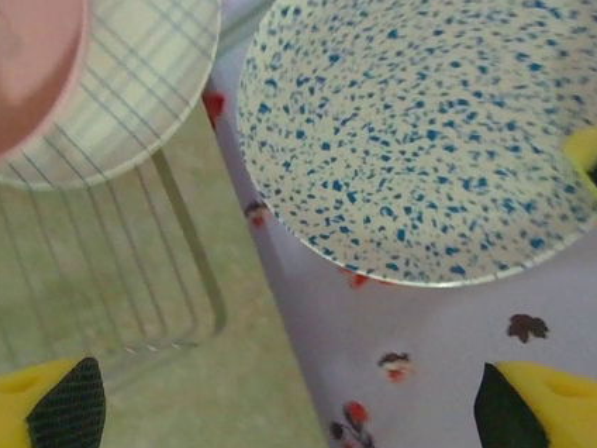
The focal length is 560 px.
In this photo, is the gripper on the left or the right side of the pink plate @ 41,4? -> Right.
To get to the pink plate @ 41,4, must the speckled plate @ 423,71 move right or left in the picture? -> Left.
